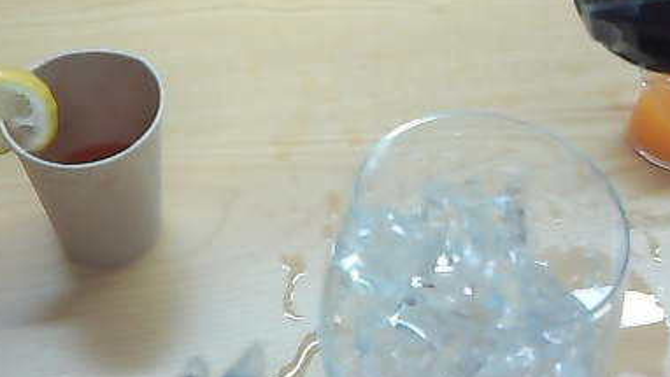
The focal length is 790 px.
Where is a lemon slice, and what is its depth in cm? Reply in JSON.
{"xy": [9, 95], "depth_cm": 35.3}
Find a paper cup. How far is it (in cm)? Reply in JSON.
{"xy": [95, 179], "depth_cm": 34.4}
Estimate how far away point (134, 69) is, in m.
0.384
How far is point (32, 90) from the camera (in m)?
0.356
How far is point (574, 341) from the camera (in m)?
0.382
